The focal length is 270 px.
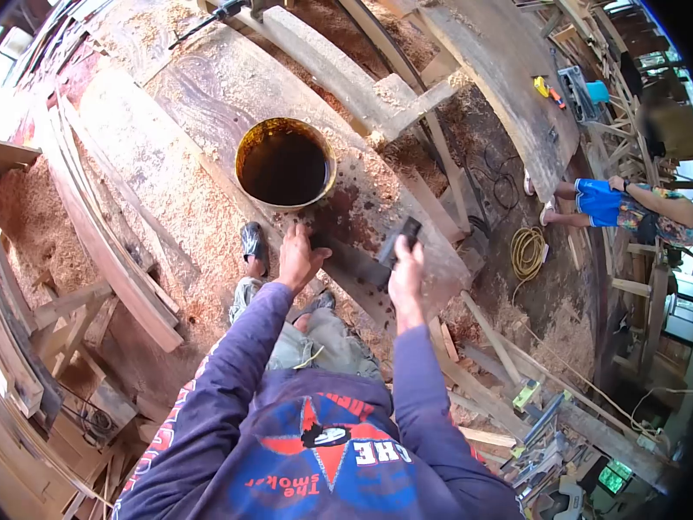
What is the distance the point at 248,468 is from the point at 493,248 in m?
1.840

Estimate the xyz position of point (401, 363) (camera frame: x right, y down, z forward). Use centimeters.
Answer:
(9.7, 17.9, 43.1)

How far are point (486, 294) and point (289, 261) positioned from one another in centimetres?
159.2

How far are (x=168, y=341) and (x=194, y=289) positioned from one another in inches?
13.56

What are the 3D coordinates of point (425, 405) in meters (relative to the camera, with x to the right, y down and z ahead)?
(0.136, 0.242, 0.385)

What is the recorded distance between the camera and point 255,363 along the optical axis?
1.153 feet

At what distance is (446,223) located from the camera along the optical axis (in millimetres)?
1141

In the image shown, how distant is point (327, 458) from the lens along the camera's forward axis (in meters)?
0.233

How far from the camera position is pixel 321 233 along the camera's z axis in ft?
1.980

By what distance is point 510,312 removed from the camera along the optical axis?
171.9 cm

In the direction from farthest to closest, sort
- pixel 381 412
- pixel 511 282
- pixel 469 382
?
pixel 511 282 > pixel 469 382 > pixel 381 412

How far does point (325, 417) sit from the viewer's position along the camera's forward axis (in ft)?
1.216

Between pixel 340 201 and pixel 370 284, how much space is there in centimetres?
21.3

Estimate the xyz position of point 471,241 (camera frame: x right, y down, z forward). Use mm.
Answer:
(567, -87, 1107)

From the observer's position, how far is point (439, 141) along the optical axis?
781mm

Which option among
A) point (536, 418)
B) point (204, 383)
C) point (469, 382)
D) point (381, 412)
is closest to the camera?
point (204, 383)

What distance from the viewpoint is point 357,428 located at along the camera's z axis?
30.5 centimetres

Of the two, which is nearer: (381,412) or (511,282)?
(381,412)

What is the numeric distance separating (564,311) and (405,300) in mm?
2614

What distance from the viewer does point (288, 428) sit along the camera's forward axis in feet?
1.007

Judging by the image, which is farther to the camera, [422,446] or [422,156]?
[422,156]

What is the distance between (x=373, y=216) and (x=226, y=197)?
89.0 centimetres
